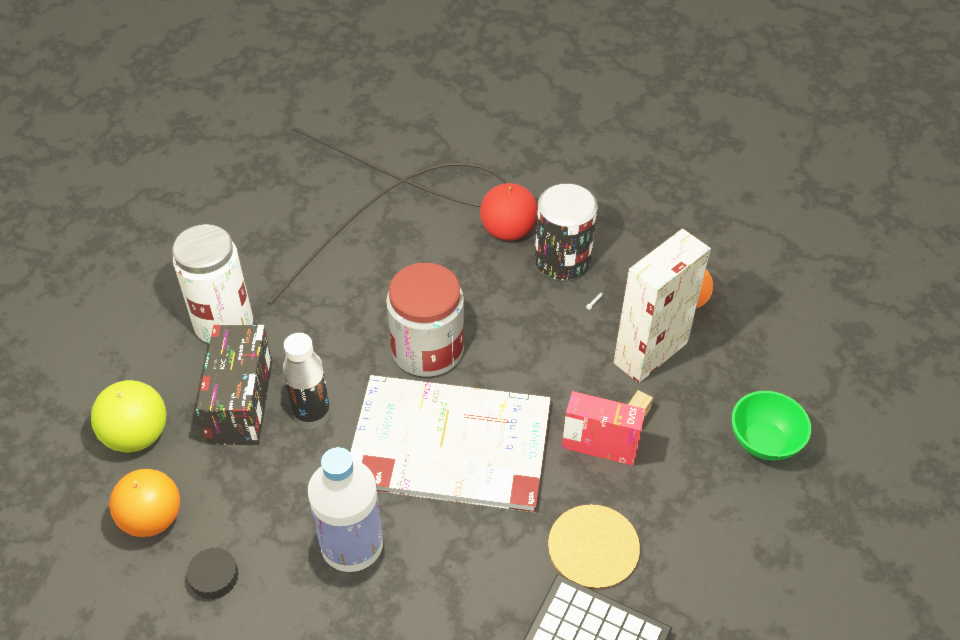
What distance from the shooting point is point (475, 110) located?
1.644m

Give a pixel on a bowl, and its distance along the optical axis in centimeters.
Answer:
(770,425), 128.9 centimeters

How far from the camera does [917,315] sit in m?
1.400

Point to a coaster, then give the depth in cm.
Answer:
(594,546), 119.0 cm

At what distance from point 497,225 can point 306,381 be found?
0.362m

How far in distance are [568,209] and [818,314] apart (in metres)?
0.349

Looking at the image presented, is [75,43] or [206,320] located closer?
[206,320]

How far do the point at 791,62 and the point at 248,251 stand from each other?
892 mm

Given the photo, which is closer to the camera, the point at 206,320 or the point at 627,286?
the point at 627,286

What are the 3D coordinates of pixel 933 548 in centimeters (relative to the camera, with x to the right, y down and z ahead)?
(49.3, 24.8, 119.5)

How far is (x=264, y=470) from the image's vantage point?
125.2cm

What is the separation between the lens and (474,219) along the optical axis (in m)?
1.502

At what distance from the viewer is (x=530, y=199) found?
4.727 feet

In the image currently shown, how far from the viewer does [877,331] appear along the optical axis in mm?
1383

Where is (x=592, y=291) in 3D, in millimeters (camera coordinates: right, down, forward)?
(146, -37, 1422)

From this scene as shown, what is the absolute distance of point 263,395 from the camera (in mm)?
1295

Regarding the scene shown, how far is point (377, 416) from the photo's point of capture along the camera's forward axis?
1.283 meters

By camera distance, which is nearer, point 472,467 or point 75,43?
point 472,467

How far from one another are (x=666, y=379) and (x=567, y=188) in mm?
269
